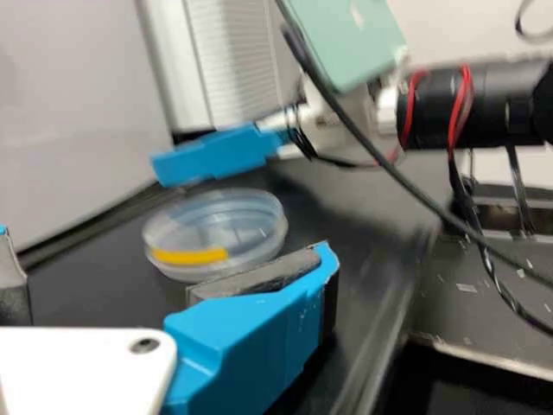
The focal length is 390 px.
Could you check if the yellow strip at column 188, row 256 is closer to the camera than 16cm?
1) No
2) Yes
1) No
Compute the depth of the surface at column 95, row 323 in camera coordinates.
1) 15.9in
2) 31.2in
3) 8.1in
3) 8.1in
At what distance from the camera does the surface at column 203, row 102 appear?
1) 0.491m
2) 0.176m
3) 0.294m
1) 0.491m
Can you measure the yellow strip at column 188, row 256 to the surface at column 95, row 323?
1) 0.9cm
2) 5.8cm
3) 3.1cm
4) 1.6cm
2) 5.8cm
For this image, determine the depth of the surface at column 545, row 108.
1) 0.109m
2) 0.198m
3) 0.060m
2) 0.198m
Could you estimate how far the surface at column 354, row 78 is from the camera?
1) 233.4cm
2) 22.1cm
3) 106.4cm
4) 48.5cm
2) 22.1cm
